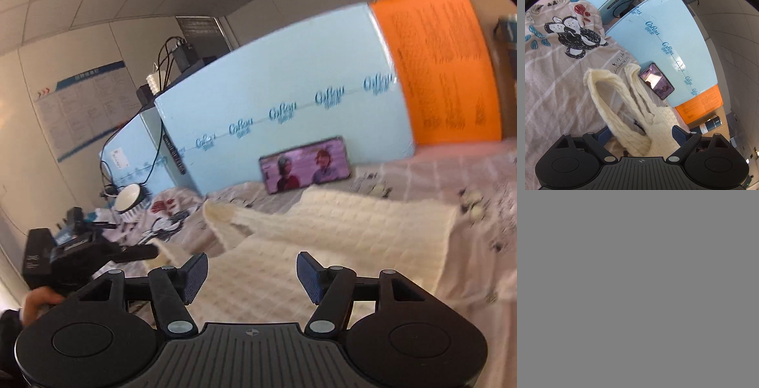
lens-to-dark bottle at pixel (709, 124) distance - 56.9 cm.
the phone at pixel (656, 81) range from camera - 38.0 cm.
nearer the camera, the light blue foam board at pixel (664, 36) or the printed bedsheet at pixel (554, 87) - The printed bedsheet.
more distant: the point at (560, 152) or the point at (706, 55) - The point at (706, 55).
the point at (730, 70) depth estimate - 295.2 cm.
depth diff the point at (733, 122) - the point at (574, 60) - 414.0 cm.
